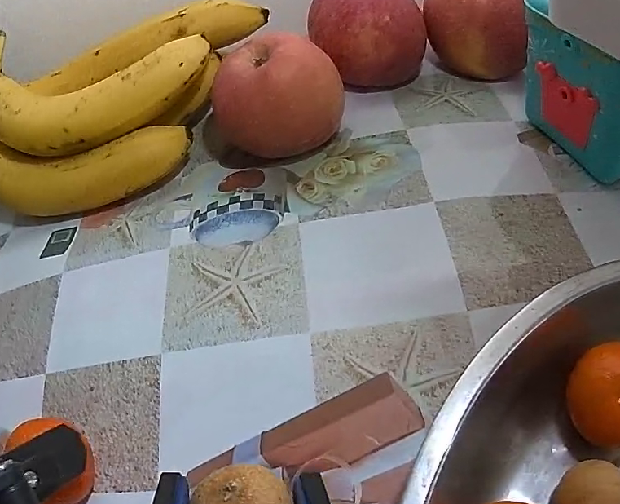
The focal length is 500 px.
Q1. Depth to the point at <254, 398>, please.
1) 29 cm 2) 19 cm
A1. 2

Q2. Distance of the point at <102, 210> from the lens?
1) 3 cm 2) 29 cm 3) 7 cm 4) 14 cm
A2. 2

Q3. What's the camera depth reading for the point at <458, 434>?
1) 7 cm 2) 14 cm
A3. 2

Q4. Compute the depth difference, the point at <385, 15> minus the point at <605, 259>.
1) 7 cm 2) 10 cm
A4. 1

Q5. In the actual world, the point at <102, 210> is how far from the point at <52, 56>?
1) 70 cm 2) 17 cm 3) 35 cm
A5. 2

